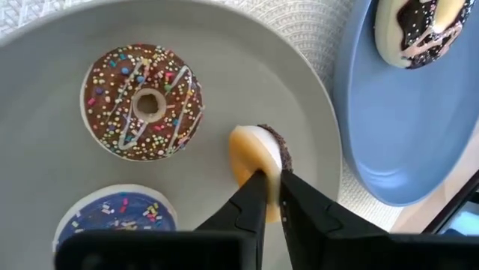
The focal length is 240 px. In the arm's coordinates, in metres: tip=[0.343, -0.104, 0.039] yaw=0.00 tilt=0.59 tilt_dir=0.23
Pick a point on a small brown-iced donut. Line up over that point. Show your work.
Small brown-iced donut: at (258, 153)
Going straight down, the gripper lands at: (222, 158)
Error right in the image ≈ -0.005 m, ignoring height (the point only appears right of the landing spot because of the viewpoint)
Error up in the image ≈ 0.014 m
Image right, in the arm's axes = (cos(yaw), sin(yaw)) = (cos(0.00), sin(0.00)) = (1.000, 0.000)
Image up, in the arm's axes = (-sin(yaw), cos(yaw)) = (0.000, 1.000)
Move = error right × image right + error up × image up = -0.005 × (1.000, 0.000) + 0.014 × (0.000, 1.000) = (-0.005, 0.014) m
Target = tip + move = (0.343, -0.104) + (-0.005, 0.014) = (0.338, -0.090) m
Length of the move = √((-0.005)² + 0.014²) = 0.015 m
Lined up to begin with (within 0.02 m)? 0.015 < 0.02, so yes
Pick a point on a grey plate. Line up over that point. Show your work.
Grey plate: at (45, 112)
Going straight down, the gripper lands at: (222, 158)
Error right in the image ≈ -0.078 m
Error up in the image ≈ 0.032 m
Image right, in the arm's axes = (cos(yaw), sin(yaw)) = (cos(0.00), sin(0.00)) = (1.000, 0.000)
Image up, in the arm's axes = (-sin(yaw), cos(yaw)) = (0.000, 1.000)
Move = error right × image right + error up × image up = -0.078 × (1.000, 0.000) + 0.032 × (0.000, 1.000) = (-0.078, 0.032) m
Target = tip + move = (0.343, -0.104) + (-0.078, 0.032) = (0.265, -0.072) m
Length of the move = √((-0.078)² + 0.032²) = 0.084 m
Lined up to begin with (within 0.02 m)? 0.084 ≥ 0.02, so no
